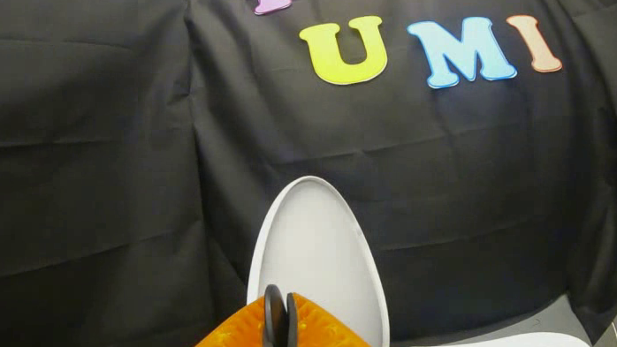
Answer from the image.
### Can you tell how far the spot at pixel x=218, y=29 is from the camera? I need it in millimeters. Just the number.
1062

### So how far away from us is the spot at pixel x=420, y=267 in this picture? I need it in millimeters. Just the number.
940

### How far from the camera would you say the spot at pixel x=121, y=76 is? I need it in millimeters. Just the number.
767

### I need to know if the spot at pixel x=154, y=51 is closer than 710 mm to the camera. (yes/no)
No.

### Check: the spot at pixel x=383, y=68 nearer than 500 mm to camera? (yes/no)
No.

